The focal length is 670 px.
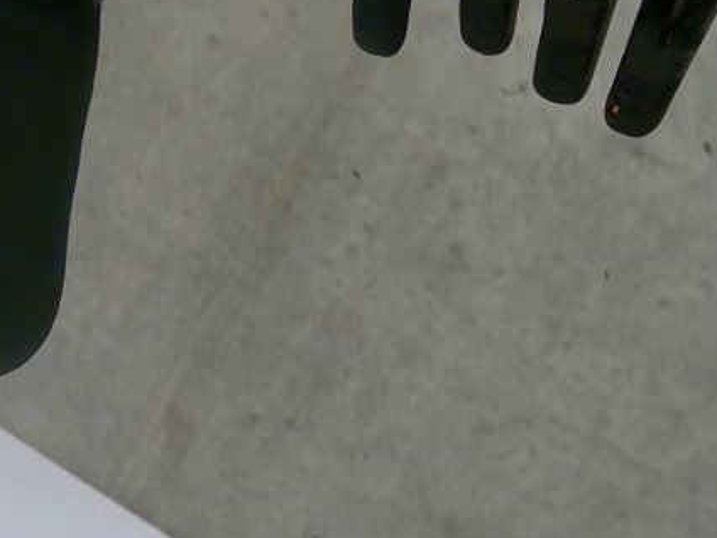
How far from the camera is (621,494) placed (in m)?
0.620

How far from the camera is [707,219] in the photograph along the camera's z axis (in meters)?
0.624

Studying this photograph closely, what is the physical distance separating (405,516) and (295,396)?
162 mm

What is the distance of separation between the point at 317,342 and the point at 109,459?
263 mm

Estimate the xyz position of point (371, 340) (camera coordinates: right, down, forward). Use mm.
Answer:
(13, 73, 672)

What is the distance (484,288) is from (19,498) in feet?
1.611

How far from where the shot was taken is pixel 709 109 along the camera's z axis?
0.631m

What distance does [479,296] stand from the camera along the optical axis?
65.6 cm

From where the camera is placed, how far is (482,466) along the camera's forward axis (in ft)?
2.113

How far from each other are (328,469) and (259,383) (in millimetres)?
113

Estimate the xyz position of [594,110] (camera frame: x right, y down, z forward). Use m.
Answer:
(0.229, -0.154, 0.649)

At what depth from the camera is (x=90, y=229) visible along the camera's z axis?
735 mm

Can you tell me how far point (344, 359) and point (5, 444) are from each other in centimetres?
38.0

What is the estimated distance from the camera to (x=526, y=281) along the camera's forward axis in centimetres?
64.9

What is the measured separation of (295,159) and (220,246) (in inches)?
4.73

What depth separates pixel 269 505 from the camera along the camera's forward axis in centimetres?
67.8

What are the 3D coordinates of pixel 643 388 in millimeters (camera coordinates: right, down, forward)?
(268, 112, 623)

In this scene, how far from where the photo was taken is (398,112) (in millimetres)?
683
